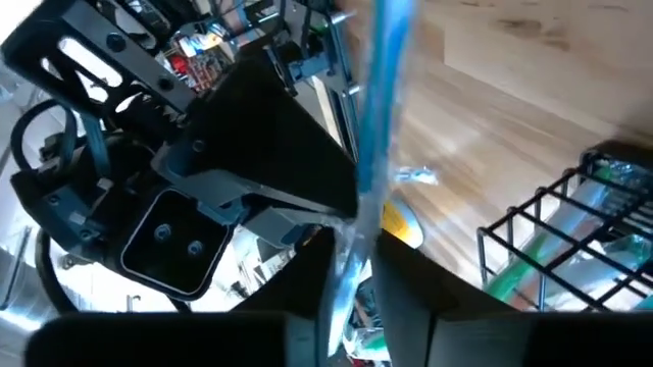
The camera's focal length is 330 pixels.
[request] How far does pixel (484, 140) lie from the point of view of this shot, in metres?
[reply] about 0.298 metres
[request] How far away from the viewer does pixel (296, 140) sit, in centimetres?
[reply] about 11.9 centimetres
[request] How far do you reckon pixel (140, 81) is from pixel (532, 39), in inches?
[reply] about 8.6 inches
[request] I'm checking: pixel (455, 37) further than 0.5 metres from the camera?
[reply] no
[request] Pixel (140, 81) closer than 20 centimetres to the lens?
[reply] yes
